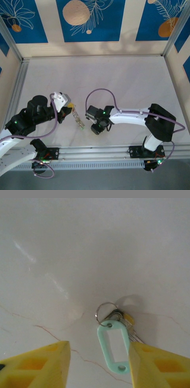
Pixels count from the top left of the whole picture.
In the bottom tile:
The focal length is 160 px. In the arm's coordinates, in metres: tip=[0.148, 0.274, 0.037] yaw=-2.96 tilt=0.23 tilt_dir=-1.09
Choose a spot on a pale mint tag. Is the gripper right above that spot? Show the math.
Pale mint tag: at (114, 346)
Going straight down, the gripper lands at: (101, 329)
Error right in the picture ≈ 0.009 m
Error up in the picture ≈ -0.015 m
Picture right, in the arm's axes = (cos(yaw), sin(yaw)) = (cos(-2.96), sin(-2.96)) = (-0.984, -0.181)
Picture up, in the arm's axes = (-sin(yaw), cos(yaw)) = (0.181, -0.984)
Move = error right · picture right + error up · picture up = 0.009 · (-0.984, -0.181) + (-0.015) · (0.181, -0.984) = (-0.012, 0.013) m
Goal = tip + move = (0.148, 0.274) + (-0.012, 0.013) = (0.136, 0.287) m
Distance to move = √((-0.012)² + 0.013²) = 0.018 m
Lined up (within 0.02 m)? 0.018 < 0.02, so yes
